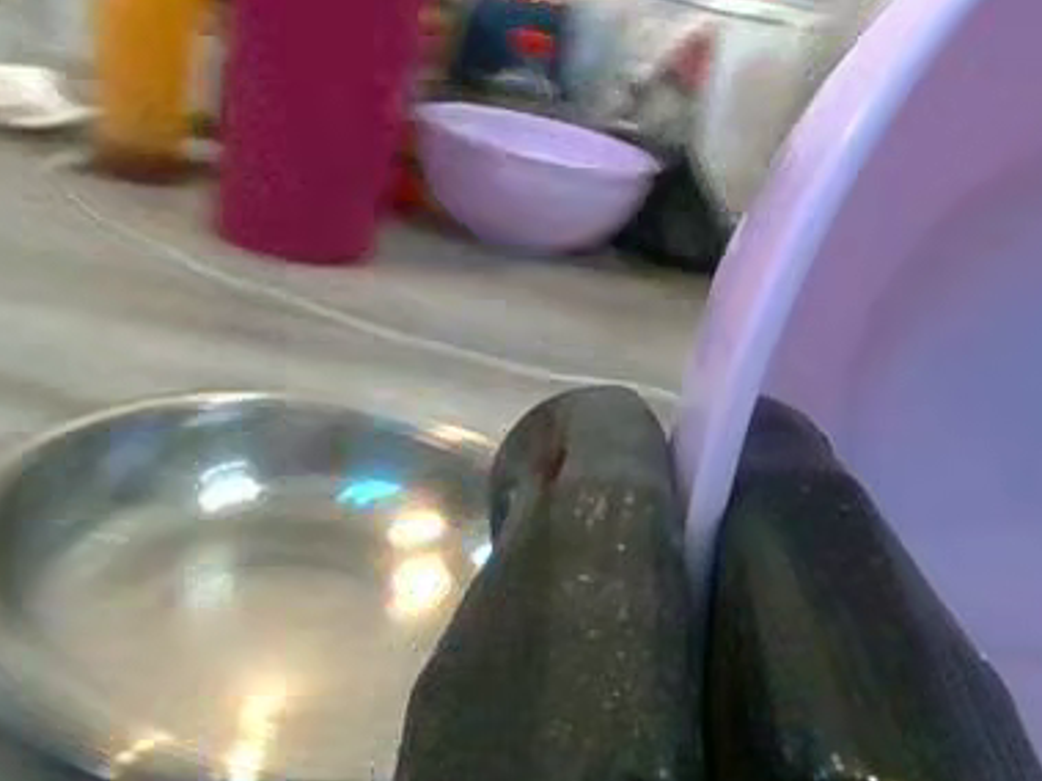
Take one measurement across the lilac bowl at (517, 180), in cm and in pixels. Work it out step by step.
Actual span ~ 13.0 cm
Endpoints: (423, 162), (638, 205)
Span in the image = sqrt((638 - 423)**2 + (205 - 162)**2) = 219 px
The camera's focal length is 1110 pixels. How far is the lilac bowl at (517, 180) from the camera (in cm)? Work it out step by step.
Depth = focal length * actual span / span in the image = 1110 * 13.0 / 219 = 65.9 cm
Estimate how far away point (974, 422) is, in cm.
12.9
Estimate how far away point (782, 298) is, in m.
0.07
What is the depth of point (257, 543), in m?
0.30
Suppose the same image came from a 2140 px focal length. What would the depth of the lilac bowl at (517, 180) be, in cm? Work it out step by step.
Depth = focal length * actual span / span in the image = 2140 * 13.0 / 219 = 127.0 cm
